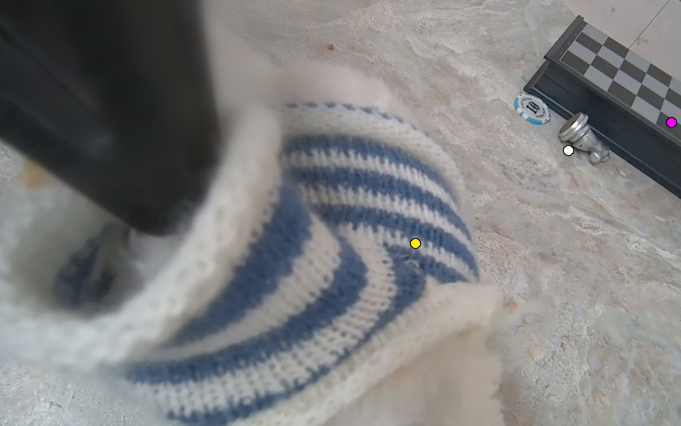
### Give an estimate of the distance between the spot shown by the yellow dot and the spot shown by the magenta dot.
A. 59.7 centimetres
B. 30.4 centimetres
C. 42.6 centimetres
C

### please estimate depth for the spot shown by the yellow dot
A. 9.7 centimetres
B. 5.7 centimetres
A

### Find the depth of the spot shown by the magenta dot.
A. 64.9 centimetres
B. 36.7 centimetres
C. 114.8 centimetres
B

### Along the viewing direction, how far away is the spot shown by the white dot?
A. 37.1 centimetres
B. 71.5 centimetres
A

